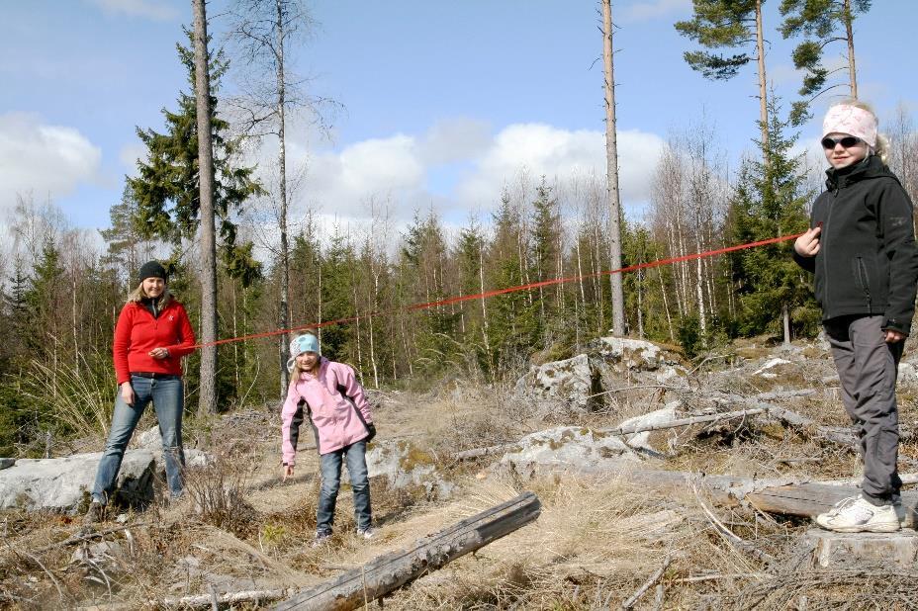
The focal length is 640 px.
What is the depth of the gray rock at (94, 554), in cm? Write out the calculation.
Opposite edges: (72, 554), (122, 556)
Real size ≈ 30.8 cm
Size in pixels = √((122 − 72)² + (556 − 554)²) = 50 px
Distance = focal length × real size / size in pixels = 640 × 30.8 / 50 = 394.2 cm
